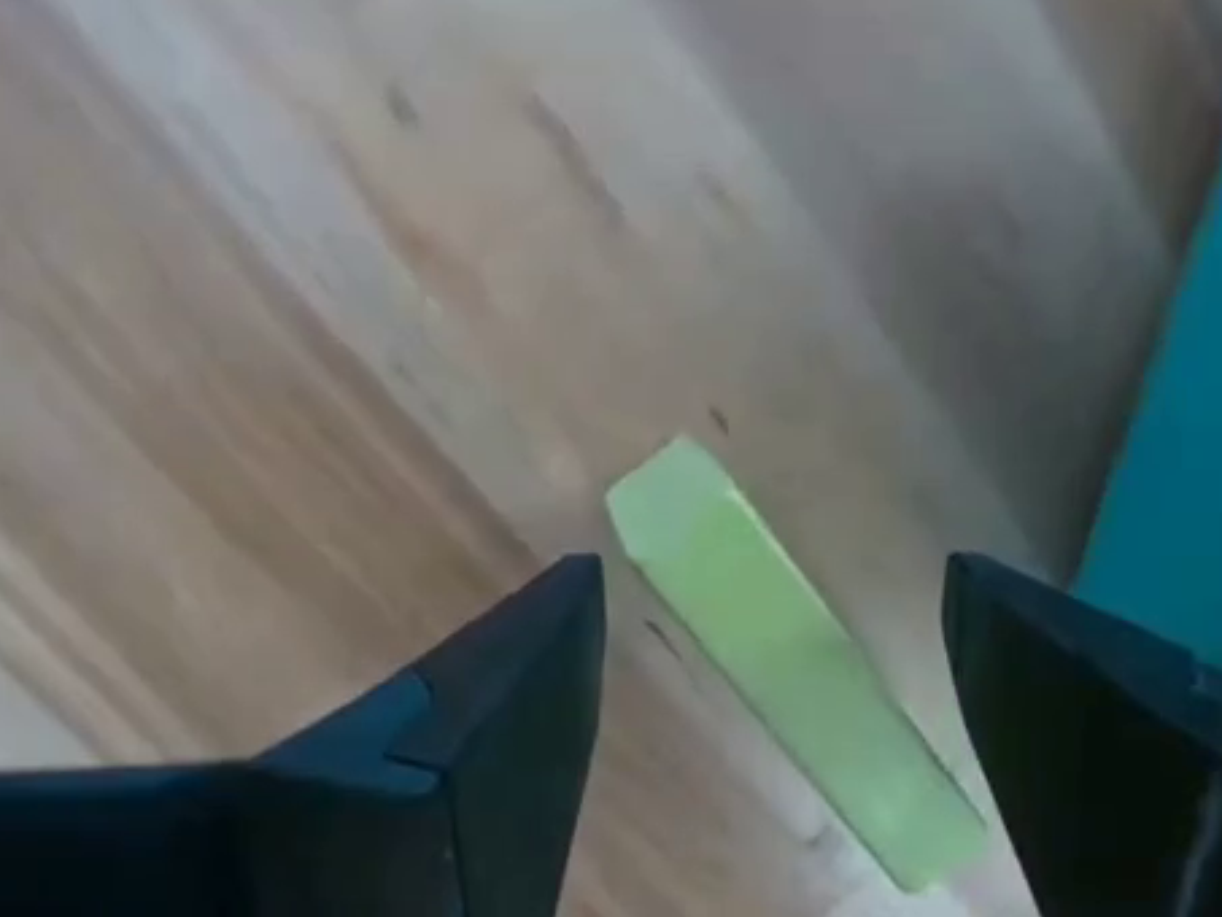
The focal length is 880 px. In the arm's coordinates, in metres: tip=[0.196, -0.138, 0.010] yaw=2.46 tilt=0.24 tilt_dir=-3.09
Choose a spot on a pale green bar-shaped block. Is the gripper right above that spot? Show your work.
Pale green bar-shaped block: pixel (786, 664)
Where the gripper would land: (788, 589)
Offset right in the picture ≈ -0.002 m
Offset up in the picture ≈ -0.008 m
Picture right, in the arm's axes = (cos(yaw), sin(yaw)) = (cos(2.46), sin(2.46)) = (-0.777, 0.630)
Picture up, in the arm's axes = (-sin(yaw), cos(yaw)) = (-0.630, -0.777)
Move = offset right × picture right + offset up × picture up = -0.002 × (-0.777, 0.630) + (-0.008) × (-0.630, -0.777) = (0.007, 0.005) m
Goal = tip + move = (0.196, -0.138) + (0.007, 0.005) = (0.203, -0.133) m
Length of the move = √(0.007² + 0.005²) = 0.009 m
Lined up (within 0.02 m)? 0.009 < 0.02, so yes
